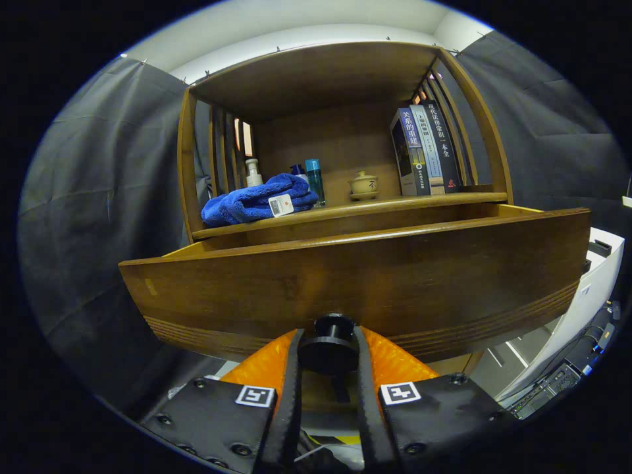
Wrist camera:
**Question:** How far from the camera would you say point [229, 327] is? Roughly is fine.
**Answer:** 6 inches

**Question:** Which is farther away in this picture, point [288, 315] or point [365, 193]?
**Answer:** point [365, 193]

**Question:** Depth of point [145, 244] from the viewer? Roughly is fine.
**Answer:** 32 inches

